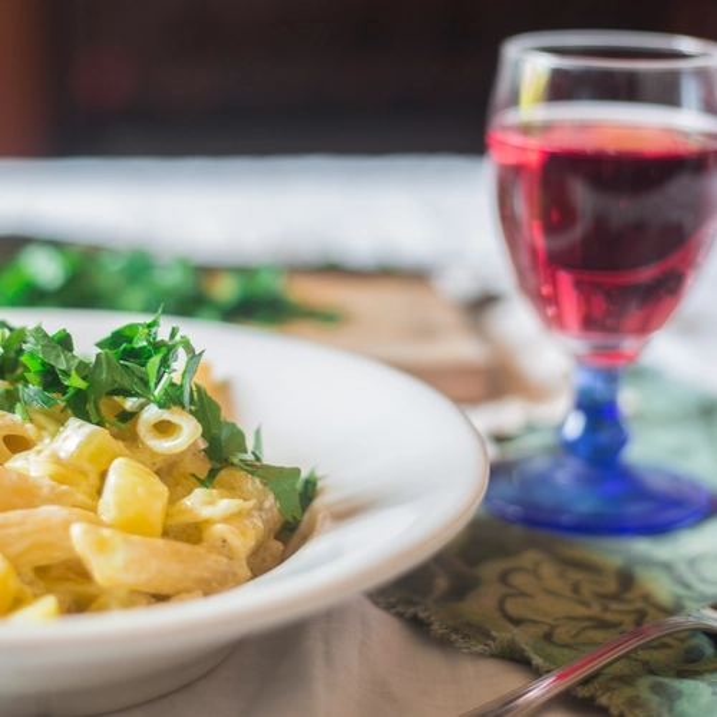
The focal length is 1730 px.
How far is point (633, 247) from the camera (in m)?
0.545
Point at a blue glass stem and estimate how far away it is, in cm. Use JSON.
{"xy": [595, 418], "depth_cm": 57.3}
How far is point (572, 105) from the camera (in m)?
0.555
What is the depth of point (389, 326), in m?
0.717
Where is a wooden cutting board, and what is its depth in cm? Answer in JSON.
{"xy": [399, 329], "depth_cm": 71.3}
